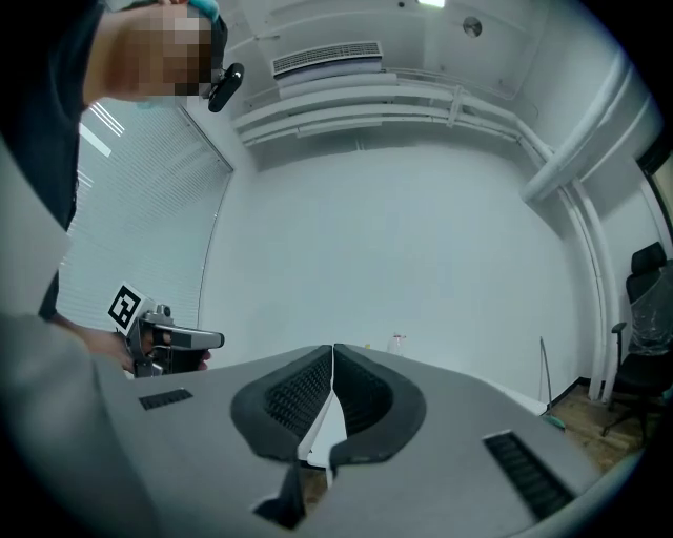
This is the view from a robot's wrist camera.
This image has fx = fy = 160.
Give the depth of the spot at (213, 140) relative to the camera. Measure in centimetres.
Approximately 86.2 cm.
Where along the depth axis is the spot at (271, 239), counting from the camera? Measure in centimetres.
Approximately 119.8 cm.
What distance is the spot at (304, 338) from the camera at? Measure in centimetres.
Approximately 94.5 cm.
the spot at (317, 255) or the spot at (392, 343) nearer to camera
The spot at (392, 343).
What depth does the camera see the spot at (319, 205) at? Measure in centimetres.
Approximately 123.4 cm.
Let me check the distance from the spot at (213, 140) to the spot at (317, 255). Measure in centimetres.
Approximately 126.2 cm.
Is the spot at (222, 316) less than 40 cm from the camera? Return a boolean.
False
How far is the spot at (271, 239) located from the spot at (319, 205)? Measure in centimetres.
Approximately 46.5 cm.
